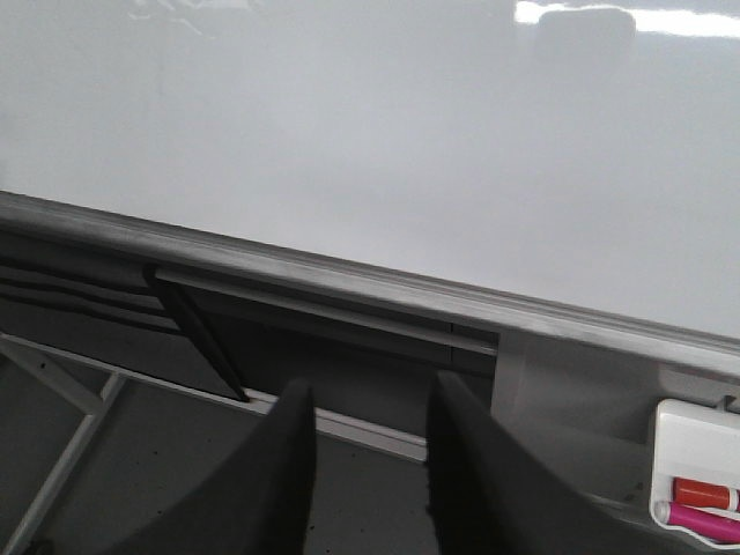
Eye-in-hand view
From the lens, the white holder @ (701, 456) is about 39 cm away.
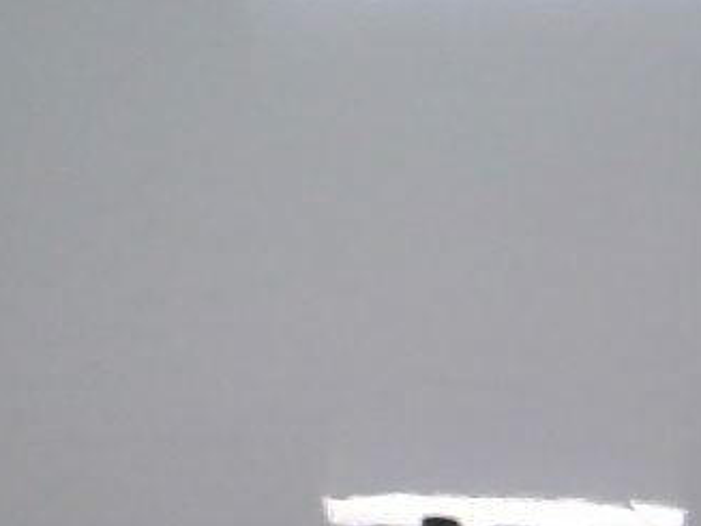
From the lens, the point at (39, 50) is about 36 cm away.
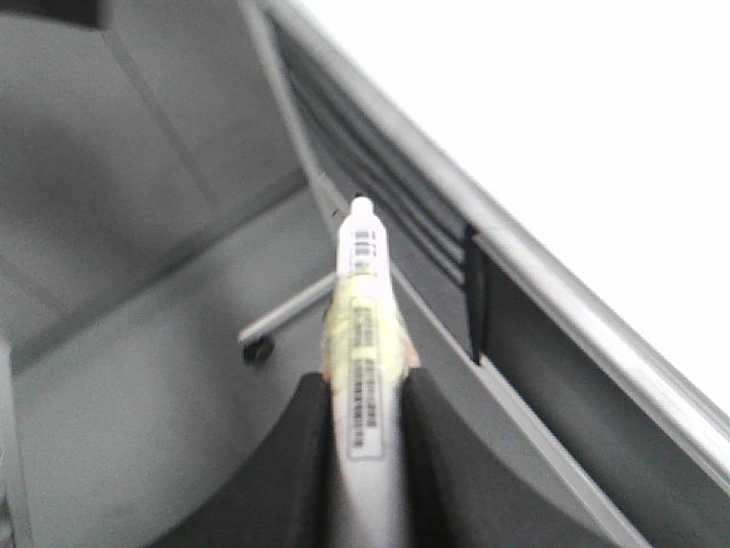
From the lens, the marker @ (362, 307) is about 12 cm away.
